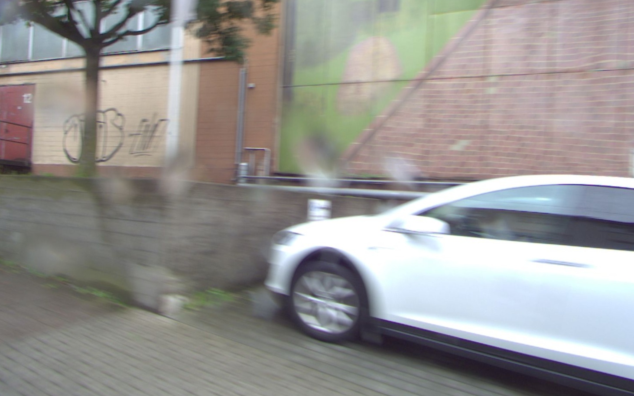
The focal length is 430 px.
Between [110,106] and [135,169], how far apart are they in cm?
214

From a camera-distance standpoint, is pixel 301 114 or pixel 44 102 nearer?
pixel 301 114

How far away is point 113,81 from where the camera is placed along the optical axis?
41.5 ft

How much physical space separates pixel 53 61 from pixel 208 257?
1254 centimetres

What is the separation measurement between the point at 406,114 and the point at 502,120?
2.09m

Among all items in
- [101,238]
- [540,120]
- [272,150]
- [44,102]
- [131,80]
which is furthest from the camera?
[44,102]

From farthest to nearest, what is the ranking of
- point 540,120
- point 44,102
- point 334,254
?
point 44,102 → point 540,120 → point 334,254

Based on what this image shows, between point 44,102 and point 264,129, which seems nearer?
point 264,129

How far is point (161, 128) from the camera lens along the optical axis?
39.7 feet

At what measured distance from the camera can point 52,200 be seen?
5.02 meters

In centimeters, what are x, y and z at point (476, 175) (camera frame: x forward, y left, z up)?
(1003, -360, 50)

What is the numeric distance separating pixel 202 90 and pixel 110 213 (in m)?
8.01

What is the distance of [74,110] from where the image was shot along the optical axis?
13011 millimetres

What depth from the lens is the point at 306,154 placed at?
11173 millimetres

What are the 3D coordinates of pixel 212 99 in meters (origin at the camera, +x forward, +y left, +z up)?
(11.68, 2.92, 2.65)

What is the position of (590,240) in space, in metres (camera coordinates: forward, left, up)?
(3.11, -1.87, -0.28)

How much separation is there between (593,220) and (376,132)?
766 cm

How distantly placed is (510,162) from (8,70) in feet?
51.8

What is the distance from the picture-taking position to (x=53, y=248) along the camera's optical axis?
491cm

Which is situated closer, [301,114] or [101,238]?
[101,238]

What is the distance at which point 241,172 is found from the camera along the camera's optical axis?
1101 cm

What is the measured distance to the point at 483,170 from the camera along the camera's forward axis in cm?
999

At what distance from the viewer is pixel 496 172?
9.91m
